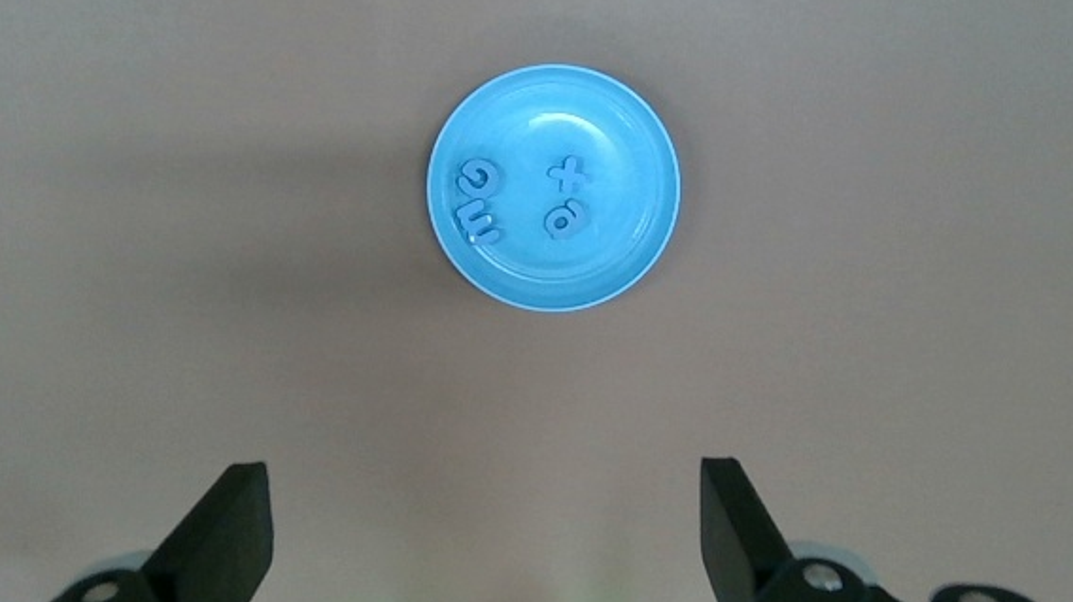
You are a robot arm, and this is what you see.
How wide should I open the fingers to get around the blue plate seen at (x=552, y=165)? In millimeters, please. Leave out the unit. 197
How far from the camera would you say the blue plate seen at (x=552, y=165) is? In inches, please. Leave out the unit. 23.2
